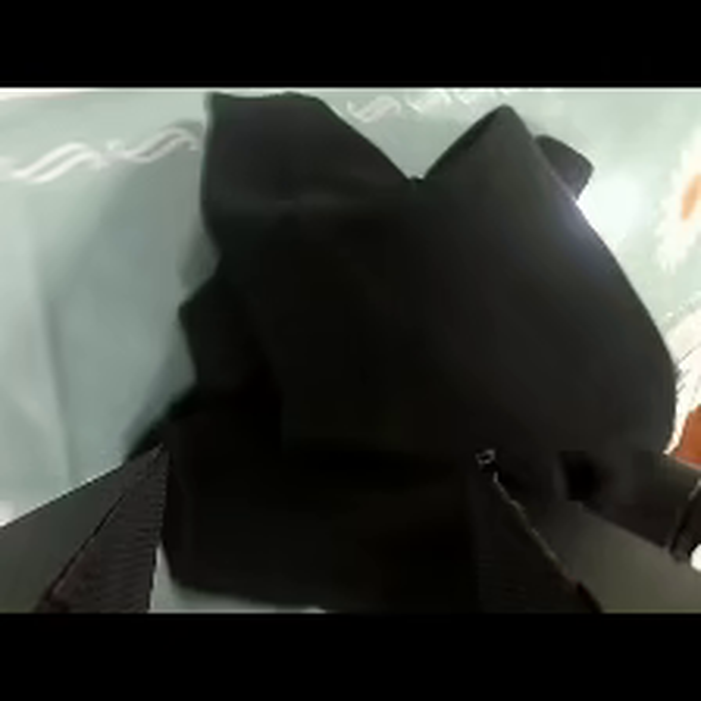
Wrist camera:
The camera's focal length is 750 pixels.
(1) What's the distance to the spot at 417,107 from the camera position?
Solution: 327 mm
(2) Give an estimate of the distance between the spot at 211,270 and the spot at 696,220.
Solution: 521 mm
(3) Find the distance between the spot at 26,236 and the camera.
Solution: 218 mm
